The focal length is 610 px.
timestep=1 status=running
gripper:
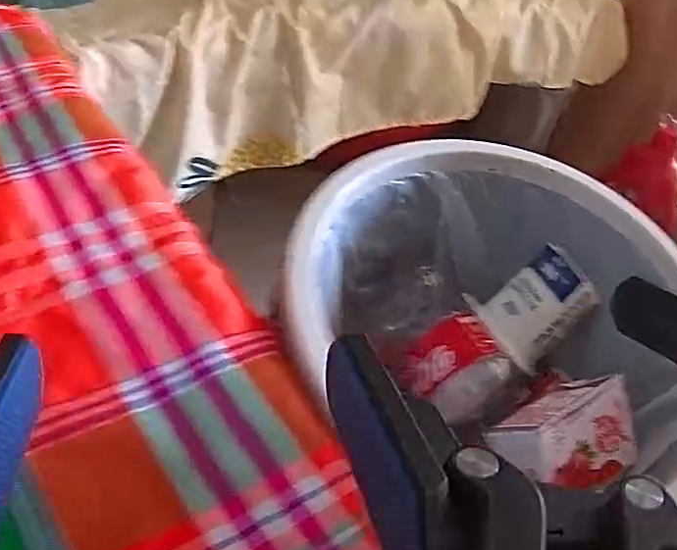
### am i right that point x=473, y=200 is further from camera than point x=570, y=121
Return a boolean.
False

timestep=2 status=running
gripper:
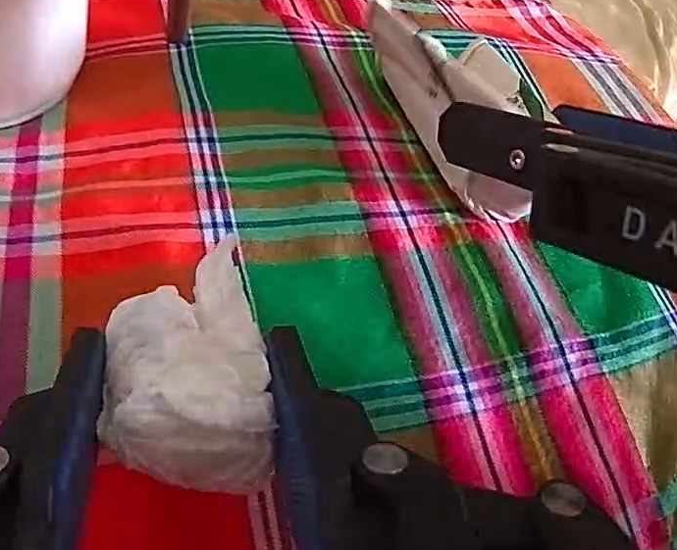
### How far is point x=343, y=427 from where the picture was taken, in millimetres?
92

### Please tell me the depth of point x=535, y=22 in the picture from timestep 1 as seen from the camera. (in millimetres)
820

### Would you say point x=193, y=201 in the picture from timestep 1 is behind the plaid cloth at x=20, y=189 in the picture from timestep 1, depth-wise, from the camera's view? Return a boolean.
True

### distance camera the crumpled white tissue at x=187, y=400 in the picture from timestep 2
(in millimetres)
97

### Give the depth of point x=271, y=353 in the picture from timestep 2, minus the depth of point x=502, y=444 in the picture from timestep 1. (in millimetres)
-157

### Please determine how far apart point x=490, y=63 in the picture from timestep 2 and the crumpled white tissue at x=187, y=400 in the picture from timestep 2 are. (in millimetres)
194

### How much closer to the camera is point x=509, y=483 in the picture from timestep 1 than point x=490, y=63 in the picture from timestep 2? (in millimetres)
152

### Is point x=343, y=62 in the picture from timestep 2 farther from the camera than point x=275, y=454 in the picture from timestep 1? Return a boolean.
True

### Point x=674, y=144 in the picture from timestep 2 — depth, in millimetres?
178

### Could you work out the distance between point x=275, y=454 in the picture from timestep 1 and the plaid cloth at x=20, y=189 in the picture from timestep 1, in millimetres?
173

